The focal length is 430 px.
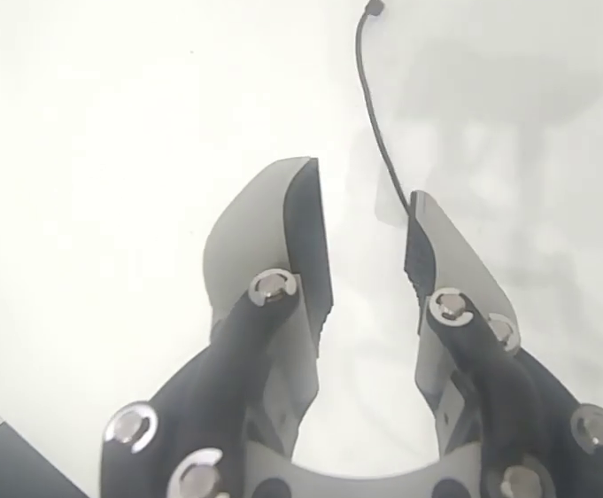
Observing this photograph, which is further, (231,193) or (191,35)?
(231,193)

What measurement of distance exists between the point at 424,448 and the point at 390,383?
0.04m

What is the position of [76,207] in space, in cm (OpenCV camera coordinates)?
(-11.7, -2.2, 23.7)

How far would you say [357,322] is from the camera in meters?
0.18

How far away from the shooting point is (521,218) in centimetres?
13.3

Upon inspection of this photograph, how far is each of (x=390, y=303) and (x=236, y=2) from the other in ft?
0.42

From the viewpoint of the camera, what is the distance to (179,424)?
0.249 feet

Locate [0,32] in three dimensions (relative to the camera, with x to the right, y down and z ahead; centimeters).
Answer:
(-14.4, -10.3, 20.7)

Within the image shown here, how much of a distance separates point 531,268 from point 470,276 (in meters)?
0.06

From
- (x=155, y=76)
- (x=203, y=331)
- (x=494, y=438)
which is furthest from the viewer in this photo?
(x=203, y=331)

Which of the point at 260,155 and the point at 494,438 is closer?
the point at 494,438

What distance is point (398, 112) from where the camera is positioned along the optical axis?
137 mm

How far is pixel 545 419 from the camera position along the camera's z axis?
0.07m

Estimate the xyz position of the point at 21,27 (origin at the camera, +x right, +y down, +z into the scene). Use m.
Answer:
(-0.129, -0.101, 0.200)

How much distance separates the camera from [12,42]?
0.677 ft

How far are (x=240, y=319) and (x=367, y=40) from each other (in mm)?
98

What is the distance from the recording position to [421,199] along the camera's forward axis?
0.409 feet

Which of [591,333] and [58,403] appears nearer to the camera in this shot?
[591,333]

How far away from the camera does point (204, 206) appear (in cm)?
19.5

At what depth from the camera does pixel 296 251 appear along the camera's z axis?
105mm

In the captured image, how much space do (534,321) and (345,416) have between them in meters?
0.11

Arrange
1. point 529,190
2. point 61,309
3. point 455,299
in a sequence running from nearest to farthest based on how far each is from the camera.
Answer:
1. point 455,299
2. point 529,190
3. point 61,309

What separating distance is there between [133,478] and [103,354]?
240 millimetres
